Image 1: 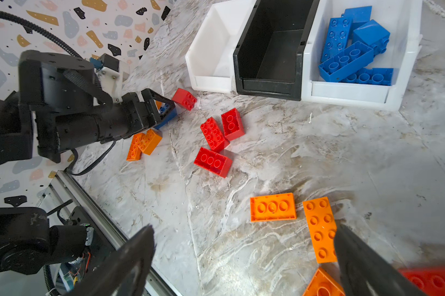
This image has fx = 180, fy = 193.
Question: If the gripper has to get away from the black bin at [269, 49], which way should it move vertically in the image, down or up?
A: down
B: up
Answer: A

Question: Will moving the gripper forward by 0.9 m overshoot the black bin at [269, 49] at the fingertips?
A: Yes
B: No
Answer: A

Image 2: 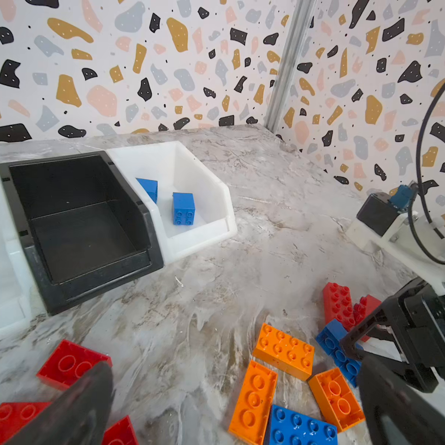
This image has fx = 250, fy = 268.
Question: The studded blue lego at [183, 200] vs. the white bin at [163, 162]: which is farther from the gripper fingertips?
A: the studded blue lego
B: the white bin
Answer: B

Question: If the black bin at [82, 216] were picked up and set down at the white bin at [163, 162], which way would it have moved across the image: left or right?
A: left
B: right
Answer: B

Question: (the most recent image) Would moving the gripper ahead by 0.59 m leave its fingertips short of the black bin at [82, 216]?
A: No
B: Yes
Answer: A

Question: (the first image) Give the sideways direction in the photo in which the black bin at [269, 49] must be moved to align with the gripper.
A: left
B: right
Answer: A

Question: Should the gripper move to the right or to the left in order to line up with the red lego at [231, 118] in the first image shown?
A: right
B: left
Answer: B

